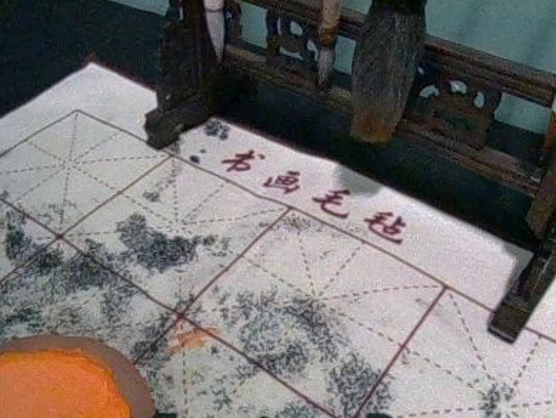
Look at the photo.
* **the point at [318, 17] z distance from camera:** 30.5cm
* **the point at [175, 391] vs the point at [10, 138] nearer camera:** the point at [175, 391]
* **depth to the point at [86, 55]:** 49.2cm
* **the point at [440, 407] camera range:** 24.7cm
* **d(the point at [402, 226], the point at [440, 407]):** 11.4cm
